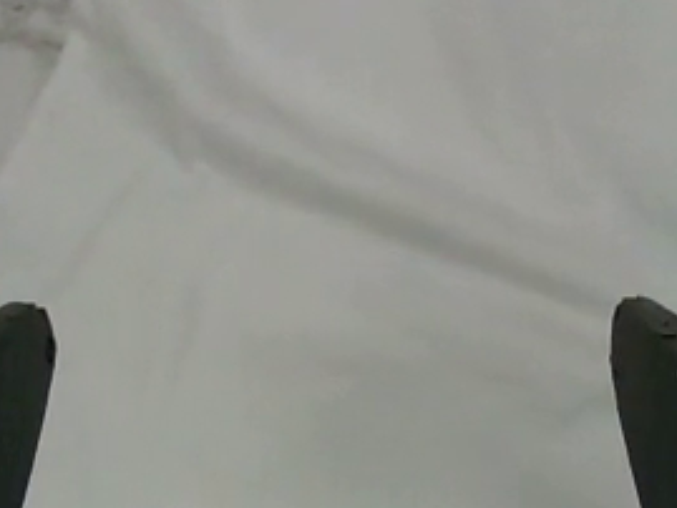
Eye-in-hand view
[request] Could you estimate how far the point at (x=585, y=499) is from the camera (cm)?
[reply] 29.9 centimetres.
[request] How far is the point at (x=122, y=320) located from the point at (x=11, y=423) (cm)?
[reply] 23.6 centimetres.
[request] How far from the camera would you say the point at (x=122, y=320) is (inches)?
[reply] 14.5 inches.
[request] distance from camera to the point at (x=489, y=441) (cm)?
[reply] 31.1 centimetres.
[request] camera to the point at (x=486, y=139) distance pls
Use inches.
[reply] 12.4 inches.
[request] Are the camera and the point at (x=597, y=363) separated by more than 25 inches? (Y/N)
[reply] N.
